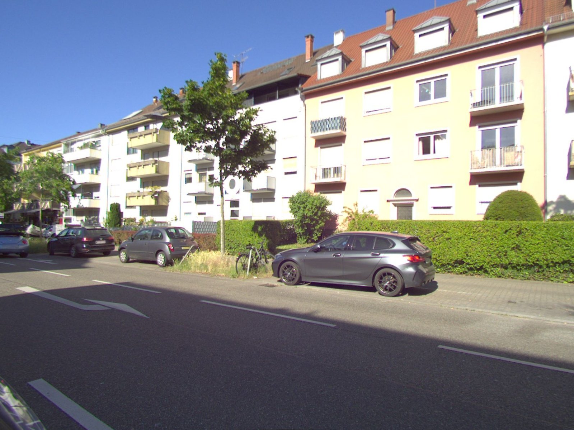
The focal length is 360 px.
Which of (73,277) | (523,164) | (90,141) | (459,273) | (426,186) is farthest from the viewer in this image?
(90,141)

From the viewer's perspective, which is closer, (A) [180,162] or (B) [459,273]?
(B) [459,273]

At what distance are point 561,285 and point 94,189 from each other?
43446 mm

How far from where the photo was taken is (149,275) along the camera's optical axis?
458 inches

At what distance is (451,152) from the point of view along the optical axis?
1887 centimetres

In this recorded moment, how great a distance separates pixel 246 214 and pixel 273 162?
444 centimetres

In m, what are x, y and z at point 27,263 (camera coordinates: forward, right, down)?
(14.88, -10.78, 1.96)

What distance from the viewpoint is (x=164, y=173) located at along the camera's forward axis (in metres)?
32.9

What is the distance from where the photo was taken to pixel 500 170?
1676 cm

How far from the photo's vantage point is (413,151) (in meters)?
20.0

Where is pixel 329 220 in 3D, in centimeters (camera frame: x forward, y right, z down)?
(2302, 272, 31)

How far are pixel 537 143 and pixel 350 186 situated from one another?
9.66 metres

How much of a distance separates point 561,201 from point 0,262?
2442 centimetres

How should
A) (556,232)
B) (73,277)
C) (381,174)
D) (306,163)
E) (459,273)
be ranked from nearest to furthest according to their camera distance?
(556,232)
(73,277)
(459,273)
(381,174)
(306,163)

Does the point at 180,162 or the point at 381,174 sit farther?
the point at 180,162

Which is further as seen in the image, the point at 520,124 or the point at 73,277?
the point at 520,124

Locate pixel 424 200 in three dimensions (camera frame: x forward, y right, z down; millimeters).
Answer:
(19597, 7516, -762)

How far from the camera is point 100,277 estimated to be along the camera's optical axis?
1081 cm

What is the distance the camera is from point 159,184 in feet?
112

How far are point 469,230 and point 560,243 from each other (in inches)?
90.0

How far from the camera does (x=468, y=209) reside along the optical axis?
18.3 m

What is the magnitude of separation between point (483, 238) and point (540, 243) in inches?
57.1

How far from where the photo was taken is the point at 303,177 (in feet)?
79.6
